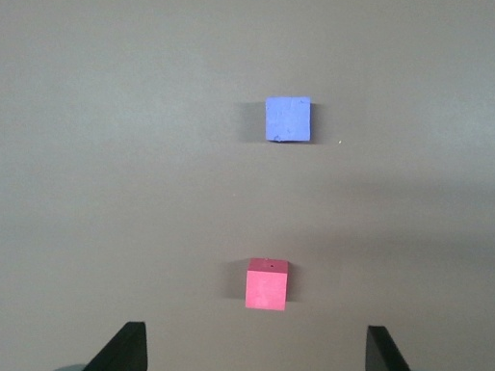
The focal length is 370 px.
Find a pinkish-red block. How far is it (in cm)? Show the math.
Position in the image: (268, 274)
Endpoints: (265, 308), (268, 259)
Apparent size = √((268 − 265)² + (308 − 259)²) = 49 px
Physical size ≈ 7.6 cm
Depth = focal length × physical size / apparent size = 370 × 7.6 / 49 = 57.4 cm
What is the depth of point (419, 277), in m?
0.609
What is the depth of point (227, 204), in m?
0.594
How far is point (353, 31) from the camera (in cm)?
54.8
